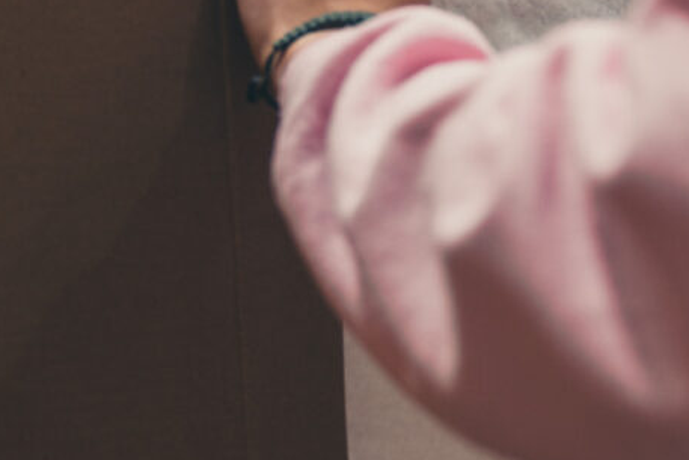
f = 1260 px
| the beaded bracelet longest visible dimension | 6.6 cm |
